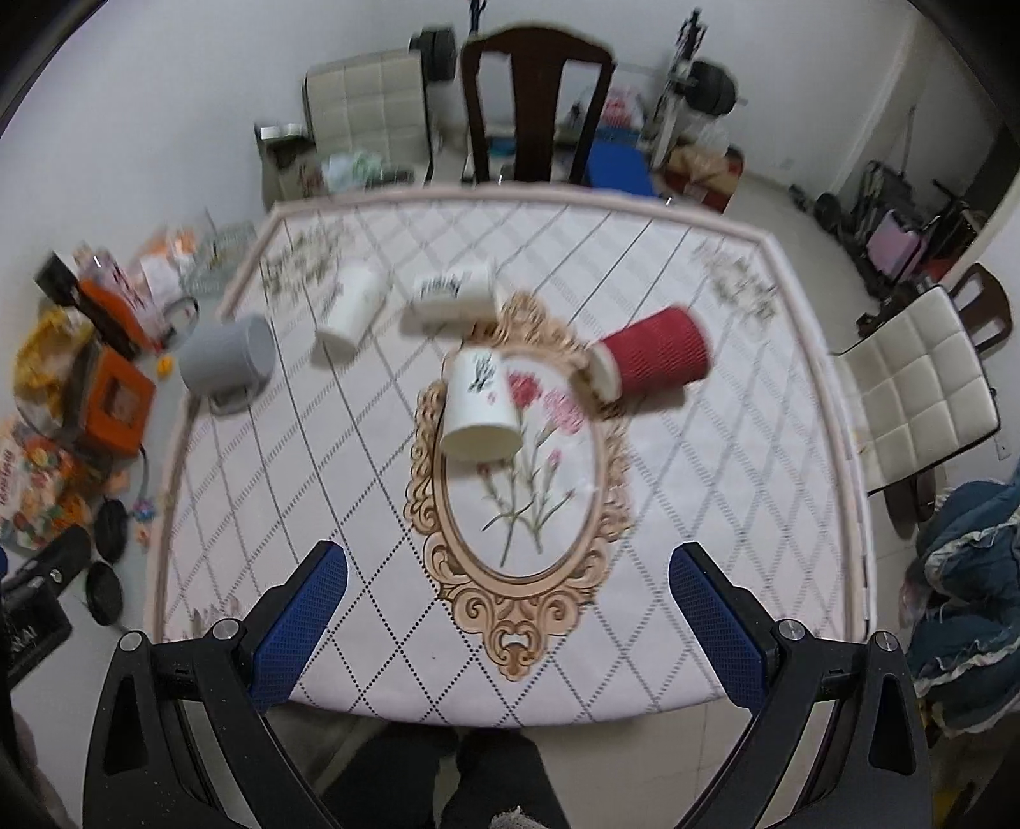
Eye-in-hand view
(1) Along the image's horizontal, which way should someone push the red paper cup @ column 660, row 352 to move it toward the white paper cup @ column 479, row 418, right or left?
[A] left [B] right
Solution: A
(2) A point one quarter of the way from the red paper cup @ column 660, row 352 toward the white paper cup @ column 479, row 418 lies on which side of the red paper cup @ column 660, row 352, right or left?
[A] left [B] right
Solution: A
